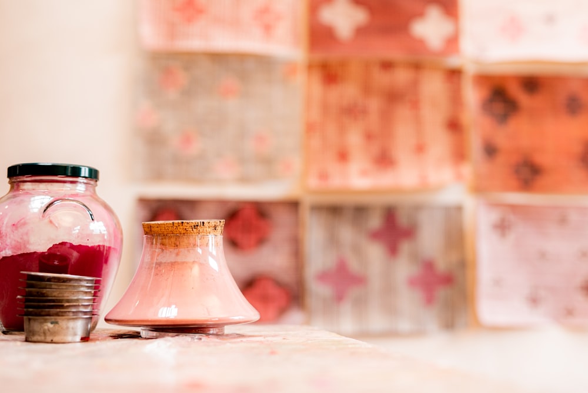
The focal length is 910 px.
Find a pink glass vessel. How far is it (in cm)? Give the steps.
Location: (182, 282)
Edge pixels: (104, 317), (228, 268)
Size in pixels = √((228 - 104)² + (317 - 268)²) = 133 px
True size ≈ 12.2 cm
Depth = focal length × true size / size in pixels = 910 × 12.2 / 133 = 83.5 cm
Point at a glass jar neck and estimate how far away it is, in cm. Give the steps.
Location: (52, 183)
Edge pixels: (8, 182), (95, 185)
Size in pixels = √((95 - 8)² + (185 - 182)²) = 87 px
True size ≈ 8.5 cm
Depth = focal length × true size / size in pixels = 910 × 8.5 / 87 = 88.9 cm
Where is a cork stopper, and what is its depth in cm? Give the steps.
Location: (184, 227)
Edge pixels: (143, 228), (224, 226)
Size in pixels = √((224 - 143)² + (228 - 226)²) = 81 px
True size ≈ 7.5 cm
Depth = focal length × true size / size in pixels = 910 × 7.5 / 81 = 84.3 cm
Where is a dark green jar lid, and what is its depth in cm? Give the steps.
Location: (52, 170)
Edge pixels: (9, 168), (97, 172)
Size in pixels = √((97 - 9)² + (172 - 168)²) = 88 px
True size ≈ 8.6 cm
Depth = focal length × true size / size in pixels = 910 × 8.6 / 88 = 88.9 cm
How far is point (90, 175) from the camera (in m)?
0.905
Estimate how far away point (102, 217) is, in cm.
88.9
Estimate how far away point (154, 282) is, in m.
0.832
